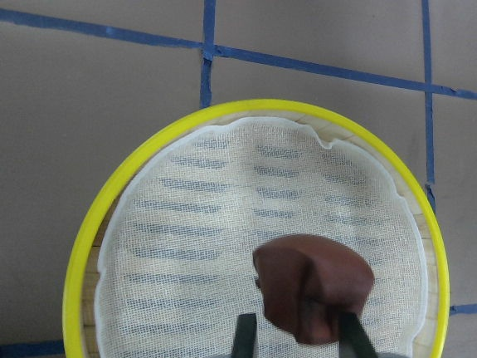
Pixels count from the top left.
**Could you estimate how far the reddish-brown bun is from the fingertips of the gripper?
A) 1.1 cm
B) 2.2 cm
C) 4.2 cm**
C)

